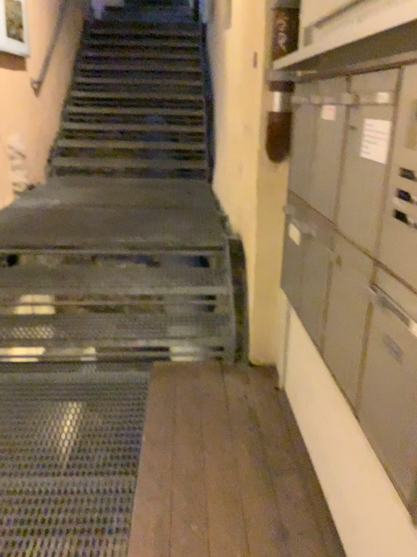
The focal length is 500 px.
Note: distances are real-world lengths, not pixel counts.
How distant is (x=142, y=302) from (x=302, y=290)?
1203mm

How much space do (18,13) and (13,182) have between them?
4.45 feet

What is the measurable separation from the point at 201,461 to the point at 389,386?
42.8 inches

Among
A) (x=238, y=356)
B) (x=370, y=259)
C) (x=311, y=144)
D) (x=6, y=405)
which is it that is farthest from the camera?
(x=238, y=356)

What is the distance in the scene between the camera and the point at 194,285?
284cm

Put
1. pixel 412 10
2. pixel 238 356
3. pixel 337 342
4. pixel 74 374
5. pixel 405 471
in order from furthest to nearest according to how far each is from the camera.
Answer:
pixel 238 356 → pixel 74 374 → pixel 337 342 → pixel 405 471 → pixel 412 10

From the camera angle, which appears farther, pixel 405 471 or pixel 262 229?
pixel 262 229

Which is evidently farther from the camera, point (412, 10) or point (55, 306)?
point (55, 306)

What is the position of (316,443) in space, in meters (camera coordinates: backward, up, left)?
(-1.86, -0.60, -0.40)

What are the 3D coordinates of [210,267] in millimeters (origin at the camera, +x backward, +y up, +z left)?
(-2997, 69, -13)

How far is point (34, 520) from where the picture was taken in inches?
64.7

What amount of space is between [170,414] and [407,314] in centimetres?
147

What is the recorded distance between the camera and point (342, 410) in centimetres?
150

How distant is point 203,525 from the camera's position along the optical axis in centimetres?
163

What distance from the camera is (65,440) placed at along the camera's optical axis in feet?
6.64

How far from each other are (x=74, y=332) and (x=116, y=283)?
14.9 inches

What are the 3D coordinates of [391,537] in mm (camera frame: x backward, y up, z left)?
(-1198, -609, -431)

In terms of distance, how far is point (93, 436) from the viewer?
6.76ft

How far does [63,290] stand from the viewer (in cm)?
278

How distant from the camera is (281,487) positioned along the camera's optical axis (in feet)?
5.86

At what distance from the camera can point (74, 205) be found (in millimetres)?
3872

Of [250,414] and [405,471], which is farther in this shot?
[250,414]

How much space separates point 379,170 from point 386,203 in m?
0.08
